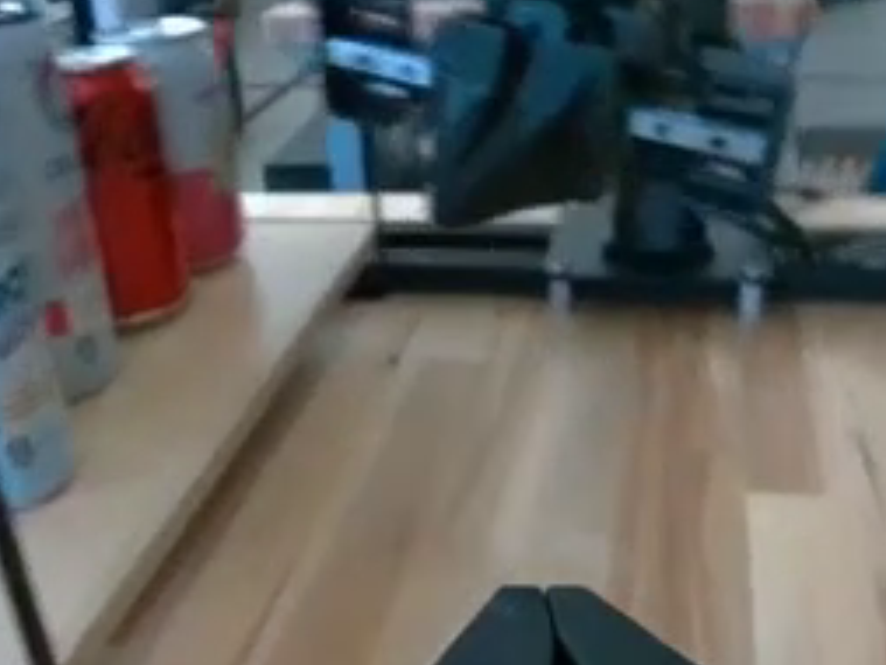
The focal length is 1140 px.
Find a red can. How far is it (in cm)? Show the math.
Pixel: (113, 106)
Edges: (98, 48), (158, 318)
Apparent span = sqrt((158 - 98)^2 + (318 - 48)^2) = 277 px
Actual span ≈ 12.6 cm
Distance from the camera = focal length * actual span / apparent span = 1140 * 12.6 / 277 = 51.9 cm
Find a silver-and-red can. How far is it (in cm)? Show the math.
Pixel: (169, 43)
Edges: (159, 18), (235, 254)
Apparent span = sqrt((235 - 159)^2 + (254 - 18)^2) = 248 px
Actual span ≈ 12.4 cm
Distance from the camera = focal length * actual span / apparent span = 1140 * 12.4 / 248 = 57.0 cm
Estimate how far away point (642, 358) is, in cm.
59.8
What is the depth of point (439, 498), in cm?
48.9
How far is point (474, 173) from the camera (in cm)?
36.8
